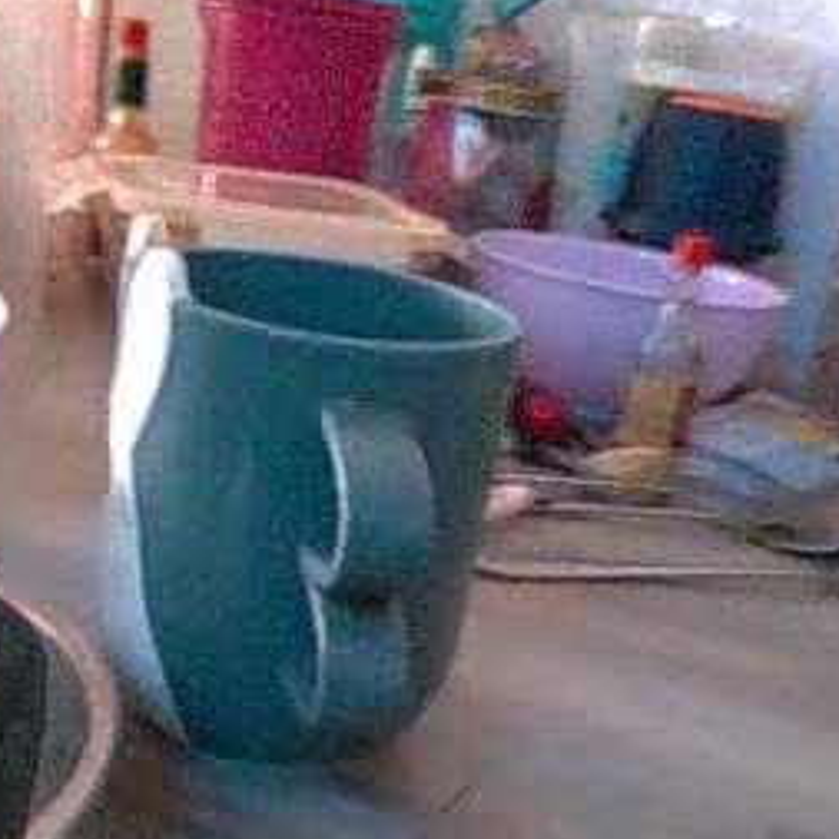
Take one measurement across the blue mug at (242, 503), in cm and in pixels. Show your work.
True size ≈ 6.8 cm
Opposite edges: (109, 487), (478, 533)
Apparent size = √((478 − 109)² + (533 − 487)²) = 372 px
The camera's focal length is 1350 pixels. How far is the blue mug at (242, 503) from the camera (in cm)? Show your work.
Depth = focal length × true size ÷ apparent size = 1350 × 6.8 ÷ 372 = 24.7 cm
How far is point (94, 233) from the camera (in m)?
0.56
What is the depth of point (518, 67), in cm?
75.6
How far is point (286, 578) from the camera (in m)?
0.24
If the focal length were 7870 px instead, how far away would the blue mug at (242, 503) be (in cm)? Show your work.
Depth = focal length × true size ÷ apparent size = 7870 × 6.8 ÷ 372 = 143.9 cm
